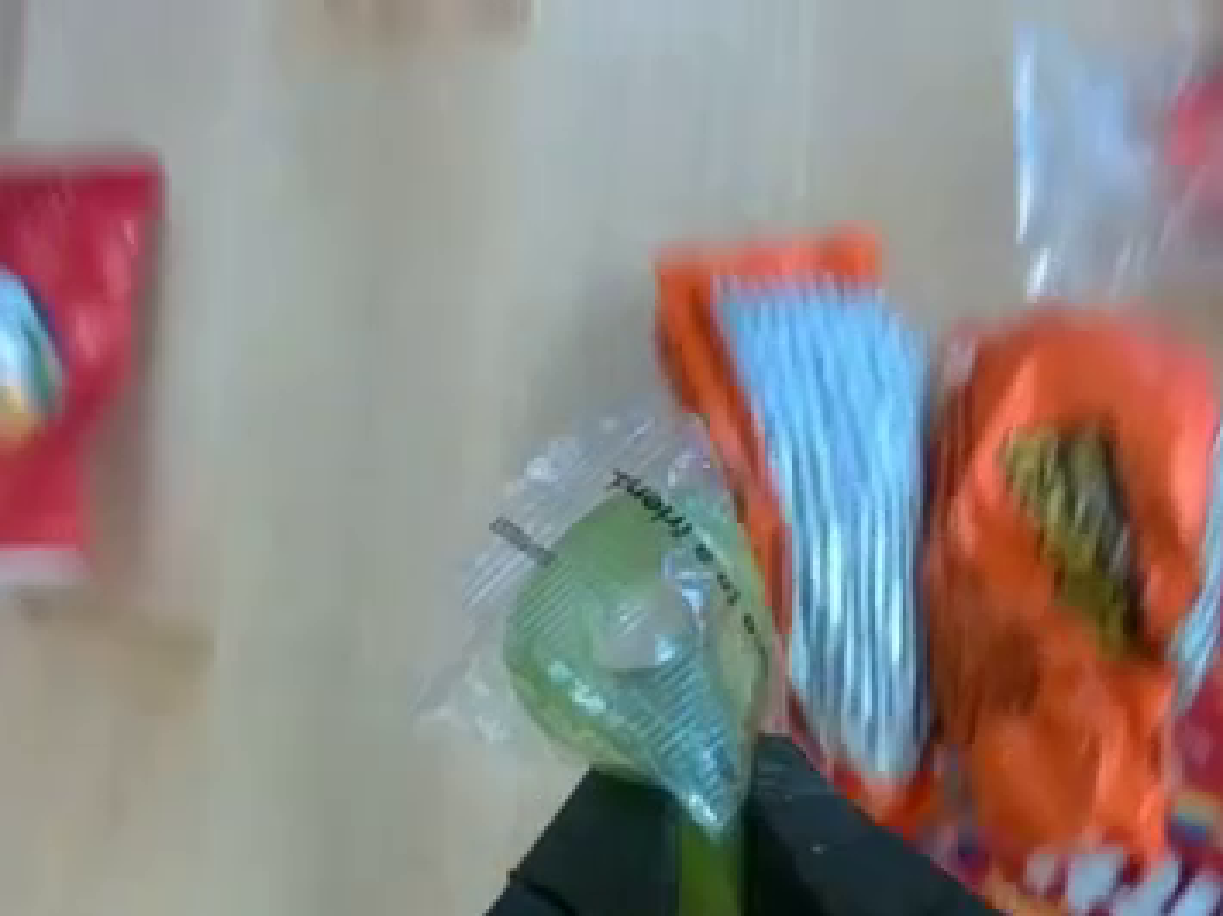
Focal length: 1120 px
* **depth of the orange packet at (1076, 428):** 13.7 centimeters.
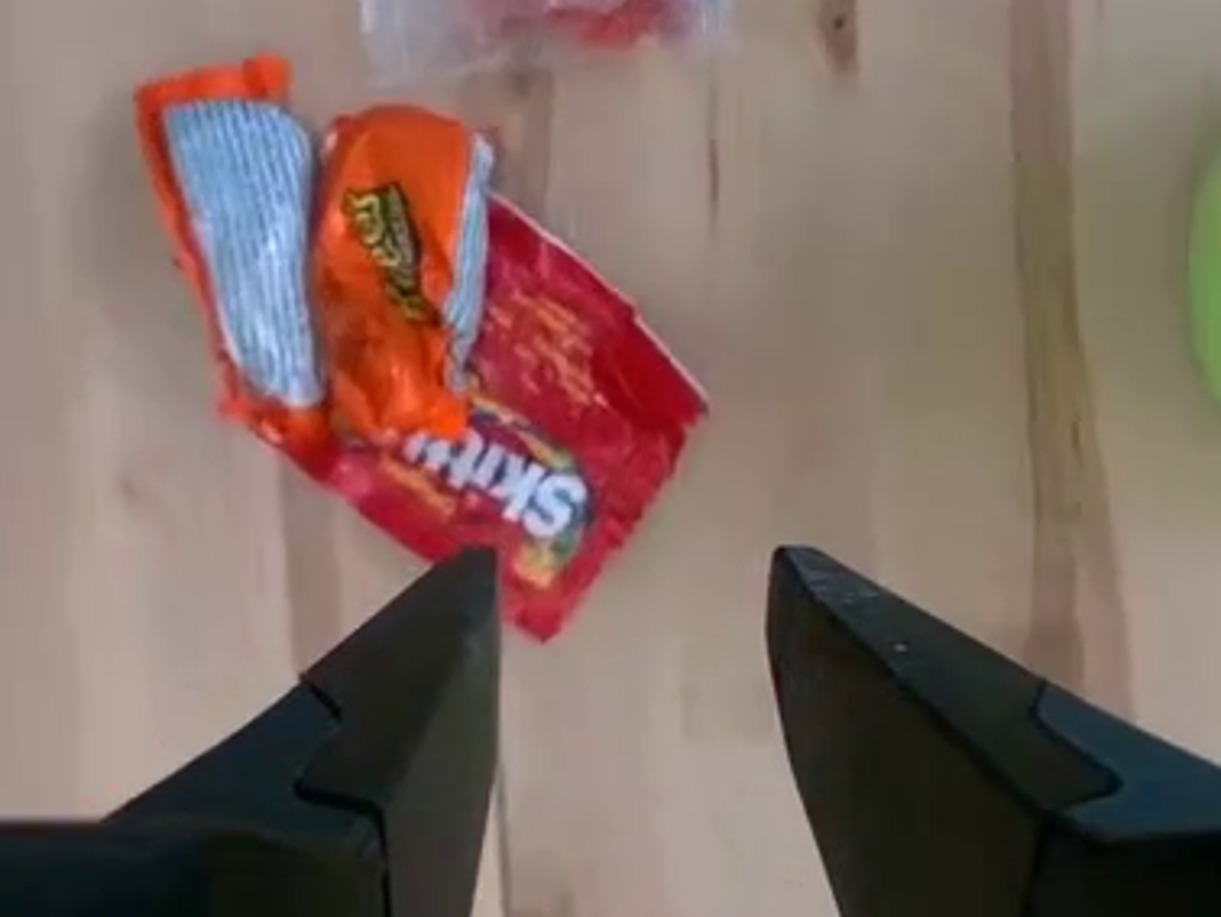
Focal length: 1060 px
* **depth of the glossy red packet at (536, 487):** 22.5 centimeters.
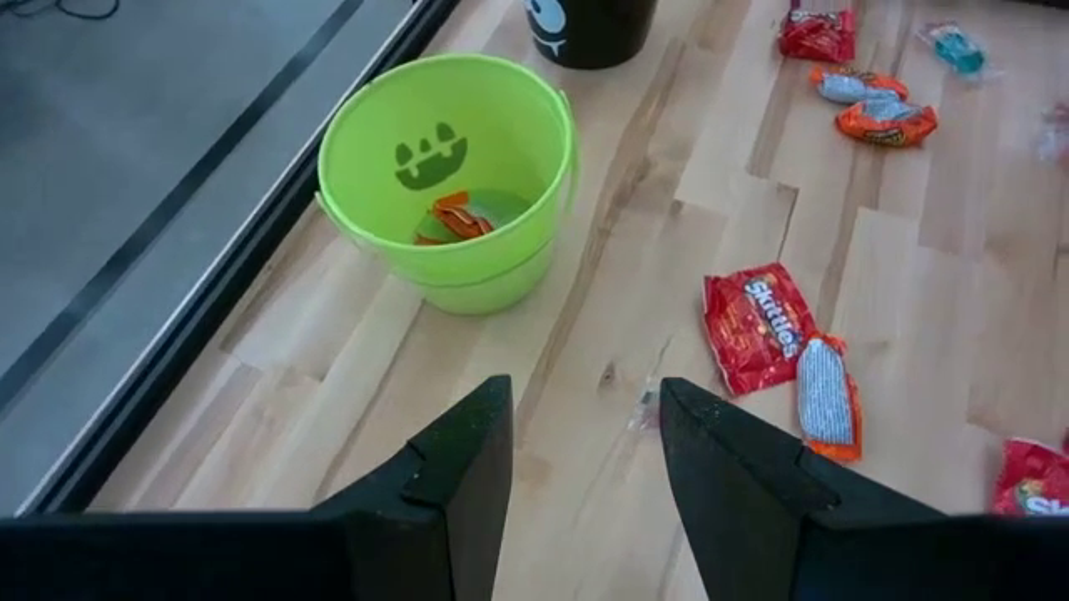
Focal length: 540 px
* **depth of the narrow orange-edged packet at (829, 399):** 32.5 centimeters.
